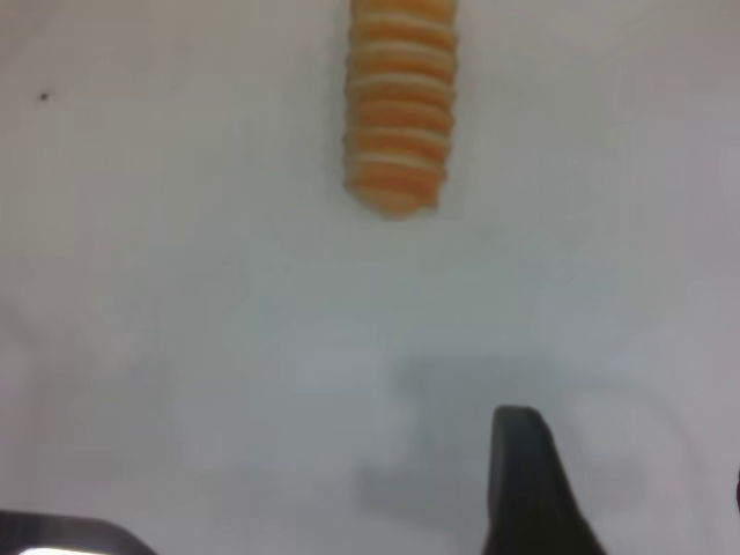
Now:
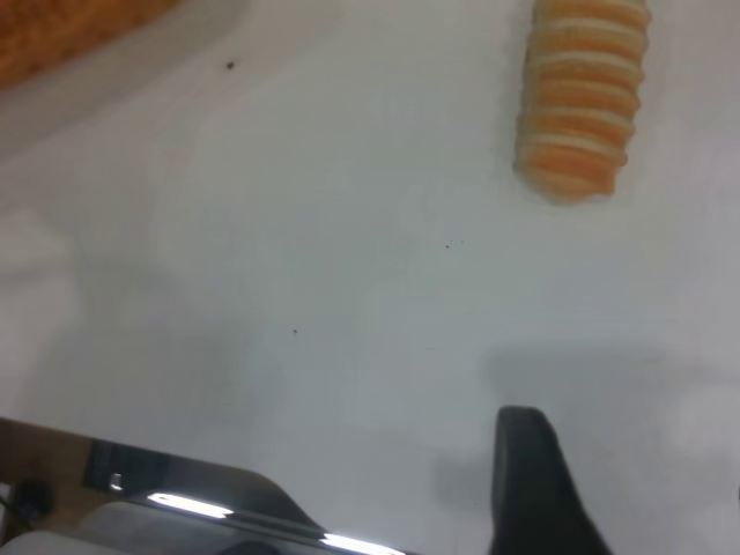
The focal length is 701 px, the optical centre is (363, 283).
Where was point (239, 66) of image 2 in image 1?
[55, 98]
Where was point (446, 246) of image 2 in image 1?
[287, 268]
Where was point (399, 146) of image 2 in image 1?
[231, 171]
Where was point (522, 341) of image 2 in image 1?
[367, 355]
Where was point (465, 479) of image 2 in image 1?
[323, 498]
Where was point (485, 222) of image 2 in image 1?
[322, 242]
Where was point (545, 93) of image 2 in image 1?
[364, 113]
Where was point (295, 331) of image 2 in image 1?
[137, 369]
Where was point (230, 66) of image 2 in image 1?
[44, 97]
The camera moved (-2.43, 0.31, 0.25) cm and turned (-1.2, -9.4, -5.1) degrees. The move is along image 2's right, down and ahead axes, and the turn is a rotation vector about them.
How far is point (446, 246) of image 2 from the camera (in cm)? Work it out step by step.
Same point in image 1: (287, 268)
Lens distortion: small
Without the rotation = (287, 268) rotated by (1.2, 9.4, 5.1) degrees = (404, 252)
Shift in x = 404 - 446 = -42 px
Pixels from centre = 404 - 363 = 41 px
Depth = (focal length × move right - pixels from centre × move ahead) / shift = (701 × (-2.43) - 41 × 0.25) / (-42) = (-1703.43 - 10.25) / (-42) = -1713.68 / (-42) = 40.8 cm
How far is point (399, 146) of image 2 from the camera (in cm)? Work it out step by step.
Same point in image 1: (231, 171)
Lens distortion: small
Without the rotation = (231, 171) rotated by (1.2, 9.4, 5.1) degrees = (358, 152)
Shift in x = 358 - 399 = -41 px
Pixels from centre = 358 - 363 = -5 px
Depth = (focal length × move right - pixels from centre × move ahead) / shift = (701 × (-2.43) - (-5) × 0.25) / (-41) = (-1703.43 - (-1.25)) / (-41) = -1702.18 / (-41) = 41.5 cm
